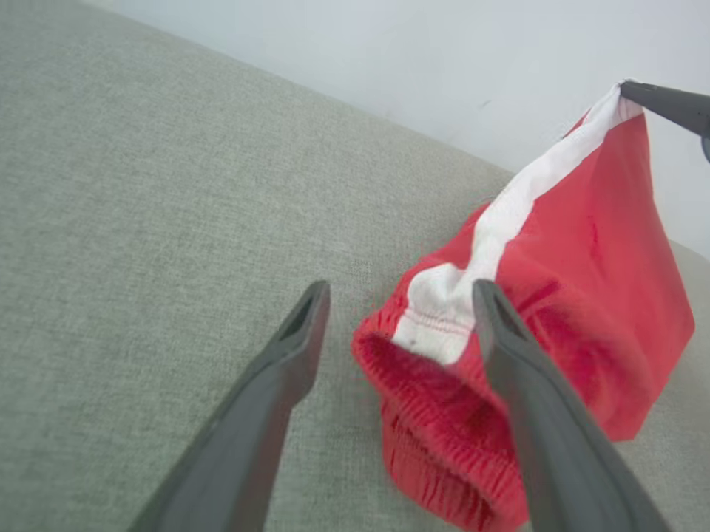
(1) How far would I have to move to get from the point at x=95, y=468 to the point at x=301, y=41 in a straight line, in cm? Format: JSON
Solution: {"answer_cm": 47.3}
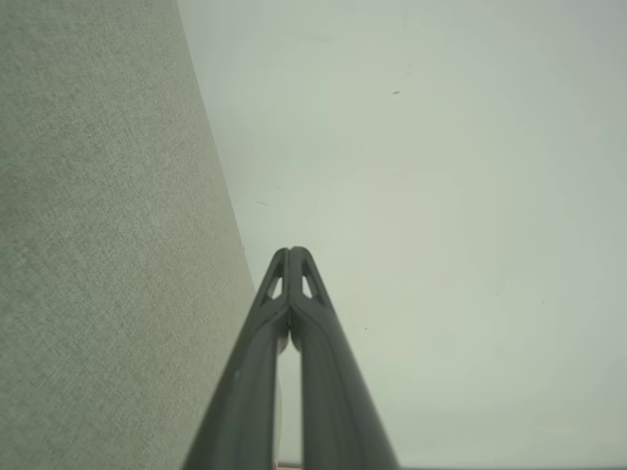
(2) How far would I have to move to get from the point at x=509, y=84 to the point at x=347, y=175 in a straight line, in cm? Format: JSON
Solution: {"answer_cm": 26.7}
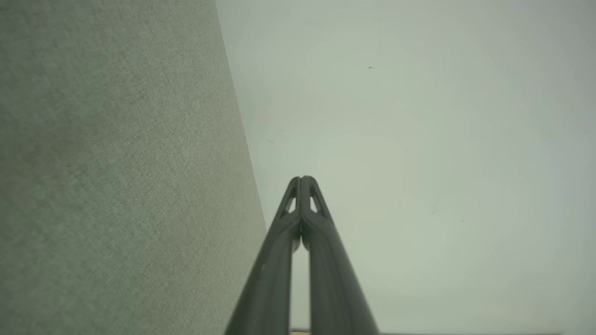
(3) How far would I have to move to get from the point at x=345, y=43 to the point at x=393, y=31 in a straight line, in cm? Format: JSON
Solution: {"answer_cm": 8.9}
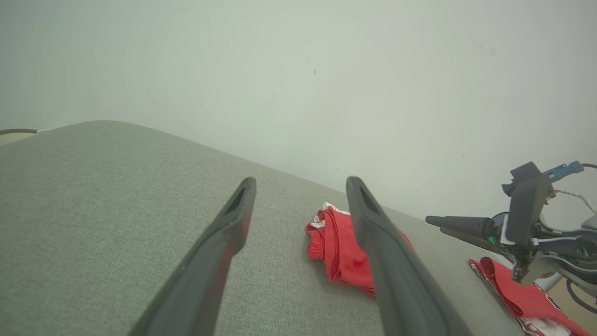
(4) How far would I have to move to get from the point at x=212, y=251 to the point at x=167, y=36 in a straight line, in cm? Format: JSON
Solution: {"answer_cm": 69.6}
